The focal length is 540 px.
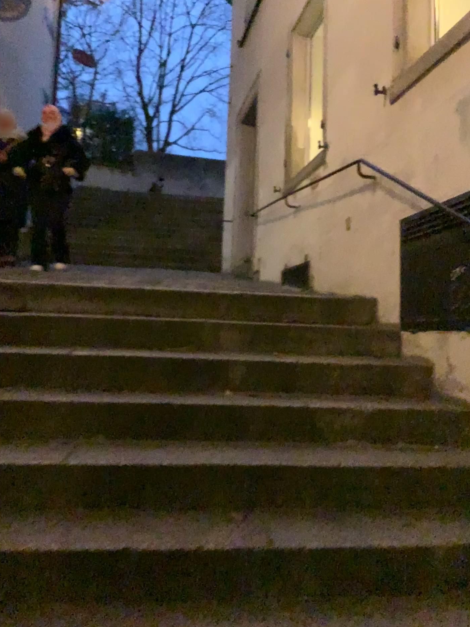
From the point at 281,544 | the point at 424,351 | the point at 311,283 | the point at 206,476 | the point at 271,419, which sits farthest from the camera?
the point at 311,283

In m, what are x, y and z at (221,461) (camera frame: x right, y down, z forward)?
(-0.05, 0.53, 1.93)

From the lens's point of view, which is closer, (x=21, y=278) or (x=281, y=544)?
(x=281, y=544)

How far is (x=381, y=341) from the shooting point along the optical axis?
290 centimetres

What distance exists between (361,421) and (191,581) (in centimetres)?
104

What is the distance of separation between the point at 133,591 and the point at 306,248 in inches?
134

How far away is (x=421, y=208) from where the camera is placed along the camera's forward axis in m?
2.72

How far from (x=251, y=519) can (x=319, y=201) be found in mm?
2986

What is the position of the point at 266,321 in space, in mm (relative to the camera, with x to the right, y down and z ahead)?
(176, 44, 2999)

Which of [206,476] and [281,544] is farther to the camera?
[206,476]

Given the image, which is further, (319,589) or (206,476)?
(206,476)

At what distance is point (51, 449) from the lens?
191cm

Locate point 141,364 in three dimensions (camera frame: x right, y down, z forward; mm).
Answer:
(-438, 236, 2513)

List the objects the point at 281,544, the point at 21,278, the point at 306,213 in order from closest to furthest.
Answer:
the point at 281,544 < the point at 21,278 < the point at 306,213

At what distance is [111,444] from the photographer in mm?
1999

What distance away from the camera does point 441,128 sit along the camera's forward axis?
2.57 meters

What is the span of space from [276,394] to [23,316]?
1.35 meters

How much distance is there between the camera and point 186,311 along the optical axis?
3.04 m

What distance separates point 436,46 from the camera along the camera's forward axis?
2.61m

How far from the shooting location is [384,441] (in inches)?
86.5

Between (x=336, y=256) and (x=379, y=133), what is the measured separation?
895 mm

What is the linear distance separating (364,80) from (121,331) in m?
2.28

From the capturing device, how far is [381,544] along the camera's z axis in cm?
169
